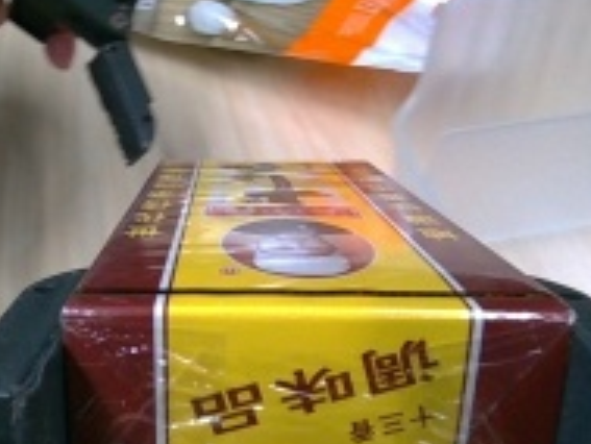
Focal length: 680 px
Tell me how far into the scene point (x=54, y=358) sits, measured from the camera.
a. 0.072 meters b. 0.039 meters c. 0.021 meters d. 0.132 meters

a

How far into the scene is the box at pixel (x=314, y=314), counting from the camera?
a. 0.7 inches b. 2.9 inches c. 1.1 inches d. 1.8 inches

b

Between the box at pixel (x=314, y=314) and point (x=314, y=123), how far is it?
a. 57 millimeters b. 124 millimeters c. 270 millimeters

c

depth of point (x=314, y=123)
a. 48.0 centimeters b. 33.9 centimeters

b

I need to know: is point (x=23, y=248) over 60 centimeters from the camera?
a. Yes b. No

b

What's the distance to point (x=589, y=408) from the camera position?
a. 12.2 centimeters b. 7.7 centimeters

b

